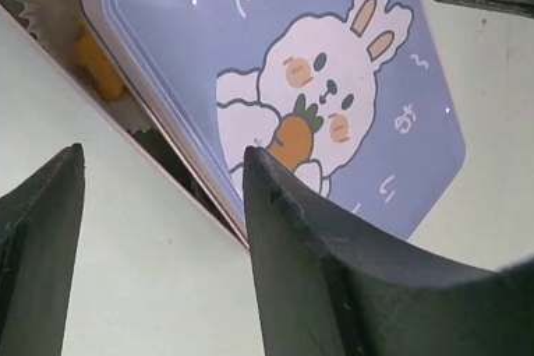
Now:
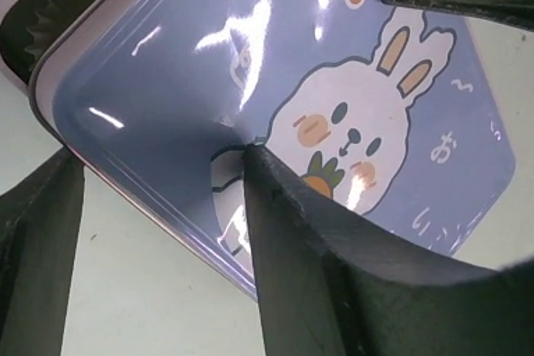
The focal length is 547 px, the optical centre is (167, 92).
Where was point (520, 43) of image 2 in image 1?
[481, 27]
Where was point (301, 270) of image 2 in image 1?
on the gripper
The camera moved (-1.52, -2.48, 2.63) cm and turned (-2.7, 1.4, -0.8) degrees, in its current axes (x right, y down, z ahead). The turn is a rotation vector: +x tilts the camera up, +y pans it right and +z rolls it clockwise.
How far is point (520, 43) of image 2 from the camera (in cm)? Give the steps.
Same point in image 1: (481, 27)
Lens distortion: small
Corrected for the turn = (481, 27) rotated by (2.7, -1.4, 0.8) degrees = (466, 6)
Parallax in x = 466 - 520 = -54 px
Pixels from centre = 466 - 167 = 299 px
Depth = (focal length * move right - pixels from centre * move ahead) / parallax = (547 * (-1.52) - 299 * 2.63) / (-54) = (-831.44 - 786.37) / (-54) = -1617.81 / (-54) = 30.0 cm
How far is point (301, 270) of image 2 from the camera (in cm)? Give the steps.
Same point in image 1: it moves with the camera, so can't triangulate
Depth: about 8.3 cm
